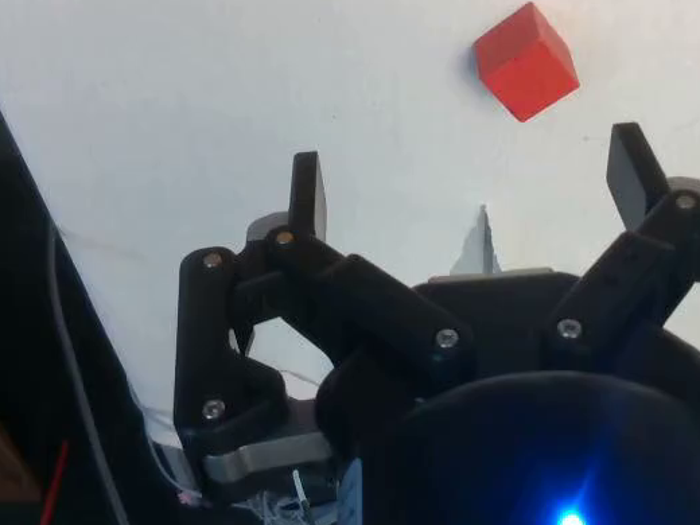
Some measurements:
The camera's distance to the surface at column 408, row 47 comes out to 0.595 meters.
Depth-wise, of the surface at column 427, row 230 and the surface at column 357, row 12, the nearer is the surface at column 357, row 12.
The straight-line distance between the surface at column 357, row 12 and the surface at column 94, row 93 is 0.212 meters.
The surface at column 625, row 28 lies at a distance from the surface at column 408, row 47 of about 0.153 meters.
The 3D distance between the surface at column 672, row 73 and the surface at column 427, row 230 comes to 0.235 meters.
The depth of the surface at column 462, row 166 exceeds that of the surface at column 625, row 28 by 0.092 meters.
